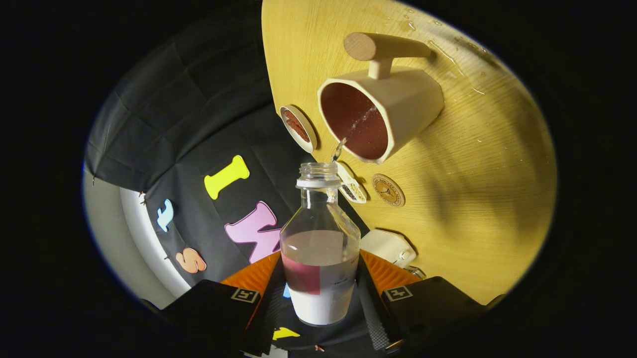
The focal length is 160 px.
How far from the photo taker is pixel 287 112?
495mm

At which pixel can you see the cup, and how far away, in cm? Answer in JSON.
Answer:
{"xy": [381, 112], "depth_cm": 8.4}

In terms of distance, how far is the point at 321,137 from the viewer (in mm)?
475

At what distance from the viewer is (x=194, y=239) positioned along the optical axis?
69.5 cm

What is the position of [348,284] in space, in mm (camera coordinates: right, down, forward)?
(20, 90, 106)

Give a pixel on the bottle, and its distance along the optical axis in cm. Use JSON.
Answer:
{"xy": [320, 248], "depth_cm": 9.8}

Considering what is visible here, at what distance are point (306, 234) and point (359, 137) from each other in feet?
0.389

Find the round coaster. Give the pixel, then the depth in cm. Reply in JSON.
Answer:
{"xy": [388, 190], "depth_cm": 33.9}

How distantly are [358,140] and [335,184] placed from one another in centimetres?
7.2

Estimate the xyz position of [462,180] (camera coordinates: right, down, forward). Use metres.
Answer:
(0.188, -0.007, 0.163)

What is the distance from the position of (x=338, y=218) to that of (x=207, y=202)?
36.26 inches

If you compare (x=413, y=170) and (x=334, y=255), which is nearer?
(x=334, y=255)

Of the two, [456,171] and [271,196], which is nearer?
[456,171]

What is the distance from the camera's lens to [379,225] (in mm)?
547

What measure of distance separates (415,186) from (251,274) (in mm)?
285

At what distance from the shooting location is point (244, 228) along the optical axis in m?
0.717

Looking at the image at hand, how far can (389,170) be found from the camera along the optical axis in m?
0.296

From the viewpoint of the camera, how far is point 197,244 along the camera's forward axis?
0.689m

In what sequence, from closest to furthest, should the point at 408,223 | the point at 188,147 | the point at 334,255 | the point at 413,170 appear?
the point at 334,255 → the point at 413,170 → the point at 408,223 → the point at 188,147

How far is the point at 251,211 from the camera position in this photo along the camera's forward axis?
0.737 m

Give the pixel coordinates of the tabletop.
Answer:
(487,188)
